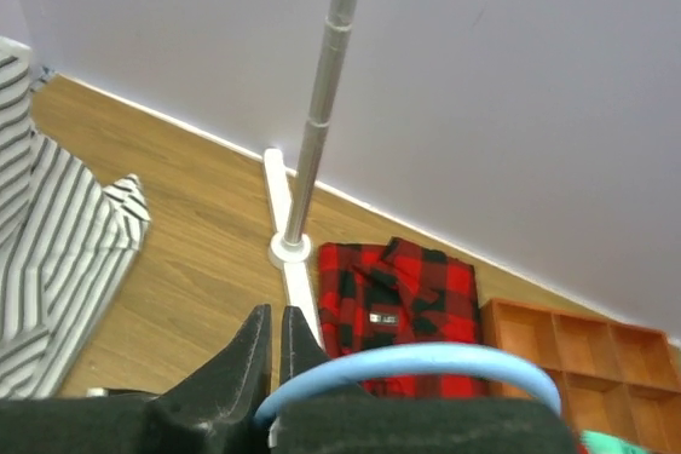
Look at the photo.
Q: Does the pole appear on the left or right relative to the tool tip?
[A] left
[B] right
A: [B] right
Q: How far forward, along the gripper's axis, is the pole from the tips of the jaws?
[A] 61 cm
[B] 30 cm
[C] 15 cm
A: [B] 30 cm
